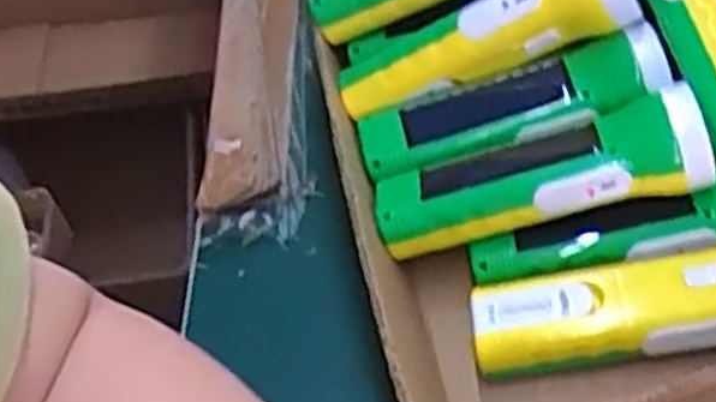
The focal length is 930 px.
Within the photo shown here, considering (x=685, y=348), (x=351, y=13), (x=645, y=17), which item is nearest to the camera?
(x=685, y=348)

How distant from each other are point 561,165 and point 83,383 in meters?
0.231

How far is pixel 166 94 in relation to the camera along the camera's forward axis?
1279 mm

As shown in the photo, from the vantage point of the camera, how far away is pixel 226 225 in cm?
56.3

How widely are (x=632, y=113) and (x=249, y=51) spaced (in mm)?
267

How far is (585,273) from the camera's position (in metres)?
0.444

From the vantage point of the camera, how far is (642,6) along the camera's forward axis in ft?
1.538

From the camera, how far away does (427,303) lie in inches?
19.27

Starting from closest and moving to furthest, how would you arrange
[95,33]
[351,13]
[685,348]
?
[685,348] → [351,13] → [95,33]

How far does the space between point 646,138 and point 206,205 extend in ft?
0.839

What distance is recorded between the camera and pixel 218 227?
0.562 m

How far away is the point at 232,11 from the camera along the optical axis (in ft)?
2.098

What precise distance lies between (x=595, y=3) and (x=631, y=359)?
0.572 feet

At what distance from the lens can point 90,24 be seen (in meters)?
1.422

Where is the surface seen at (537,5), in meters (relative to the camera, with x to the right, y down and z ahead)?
(0.091, -0.100, 0.465)

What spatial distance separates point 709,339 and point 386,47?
235mm

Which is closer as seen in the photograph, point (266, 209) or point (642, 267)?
point (642, 267)

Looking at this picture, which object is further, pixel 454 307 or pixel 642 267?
pixel 454 307

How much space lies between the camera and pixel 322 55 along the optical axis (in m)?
0.535

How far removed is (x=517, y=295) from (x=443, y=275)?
0.055 m

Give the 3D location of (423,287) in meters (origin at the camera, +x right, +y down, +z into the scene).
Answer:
(0.035, 0.045, 0.489)

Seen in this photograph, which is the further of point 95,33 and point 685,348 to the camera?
point 95,33

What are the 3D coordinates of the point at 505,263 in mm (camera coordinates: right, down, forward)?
(74, 32, 466)
